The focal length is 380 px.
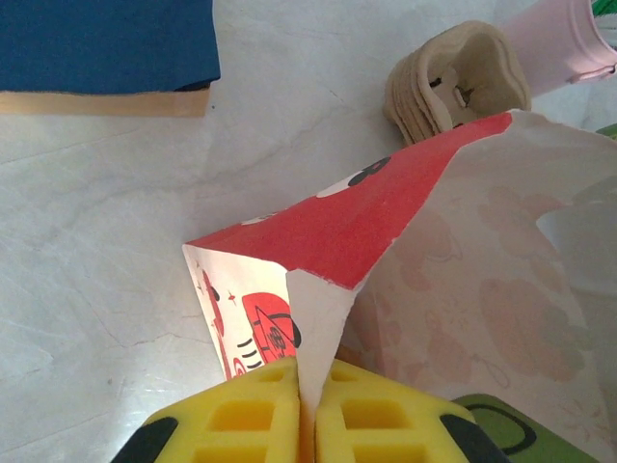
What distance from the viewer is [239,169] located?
328 millimetres

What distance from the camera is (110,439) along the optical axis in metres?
0.289

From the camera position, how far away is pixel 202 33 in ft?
0.857

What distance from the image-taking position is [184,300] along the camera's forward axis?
1.018 feet

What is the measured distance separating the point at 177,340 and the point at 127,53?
21.7 cm

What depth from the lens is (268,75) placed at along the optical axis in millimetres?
338

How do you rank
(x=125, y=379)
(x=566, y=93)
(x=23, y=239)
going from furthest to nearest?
(x=566, y=93)
(x=125, y=379)
(x=23, y=239)

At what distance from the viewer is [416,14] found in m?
0.392

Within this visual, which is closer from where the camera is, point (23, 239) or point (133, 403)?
point (23, 239)

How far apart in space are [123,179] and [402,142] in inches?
10.27

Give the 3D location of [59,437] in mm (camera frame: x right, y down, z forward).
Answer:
(-181, 152, 278)

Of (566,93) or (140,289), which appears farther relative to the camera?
(566,93)

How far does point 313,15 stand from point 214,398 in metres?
0.370

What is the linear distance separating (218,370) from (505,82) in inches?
13.63

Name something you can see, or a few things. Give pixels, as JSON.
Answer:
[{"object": "open red bag", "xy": [366, 218]}]

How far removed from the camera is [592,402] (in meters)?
0.179

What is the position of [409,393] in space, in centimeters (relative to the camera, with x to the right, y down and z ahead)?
(2.0, 3.0, 7.0)

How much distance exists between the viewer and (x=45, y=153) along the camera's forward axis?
0.919ft
